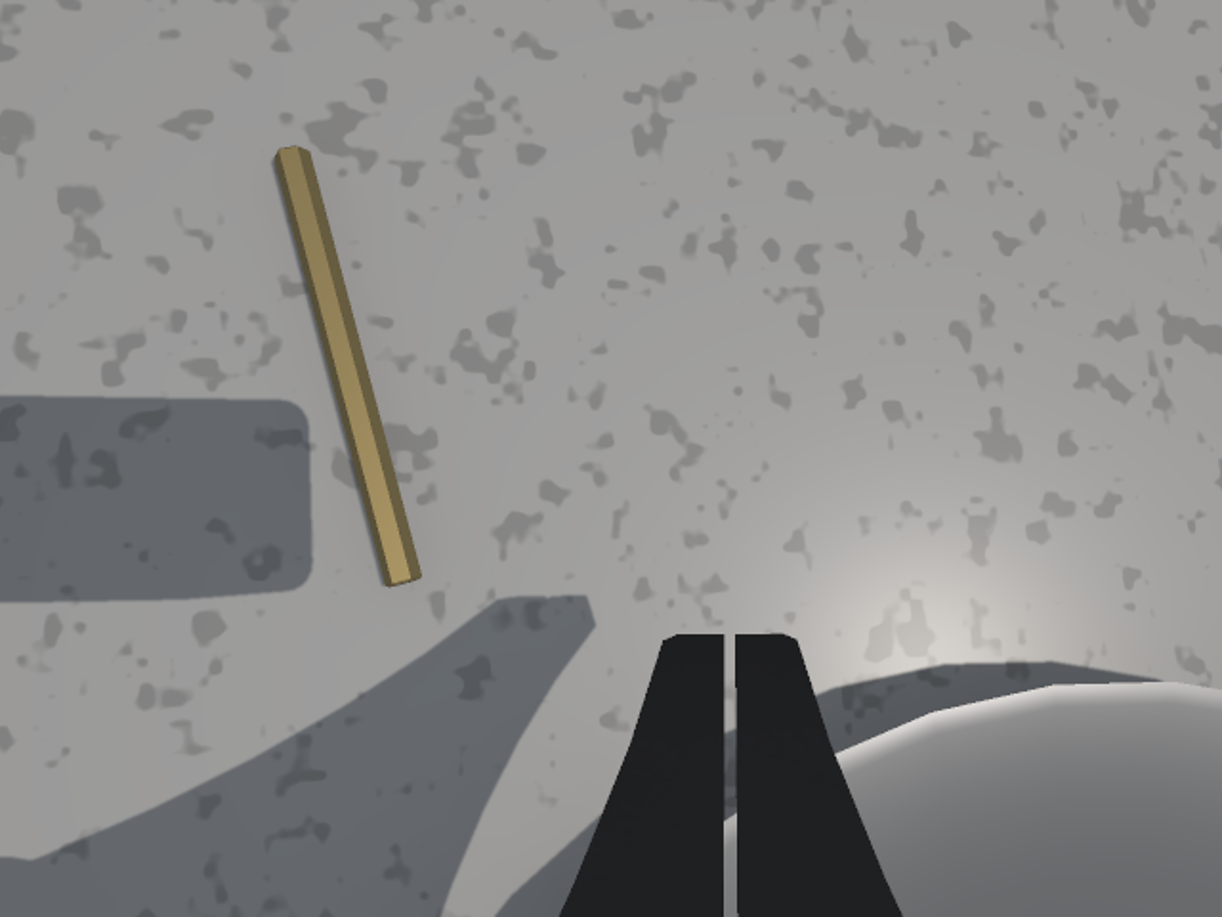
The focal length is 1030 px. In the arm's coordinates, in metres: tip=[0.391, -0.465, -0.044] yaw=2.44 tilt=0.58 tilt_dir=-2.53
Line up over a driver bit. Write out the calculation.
Driver bit: at (348, 367)
Spot straight below the gripper: (678, 632)
Offset right in the image: about -0.046 m
Offset up in the image: about 0.036 m
Image right, in the arm's axes = (cos(yaw), sin(yaw)) = (cos(2.44), sin(2.44)) = (-0.764, 0.645)
Image up, in the arm's axes = (-sin(yaw), cos(yaw)) = (-0.645, -0.764)
Move = offset right * image right + offset up * image up = -0.046 * (-0.764, 0.645) + 0.036 * (-0.645, -0.764) = (0.012, -0.057) m
Goal = tip + move = (0.391, -0.465) + (0.012, -0.057) = (0.403, -0.522) m
Distance to move = sqrt(0.012^2 + (-0.057)^2) = 0.058 m
Lined up already (within 0.02 m)? 0.058 >= 0.02, so no
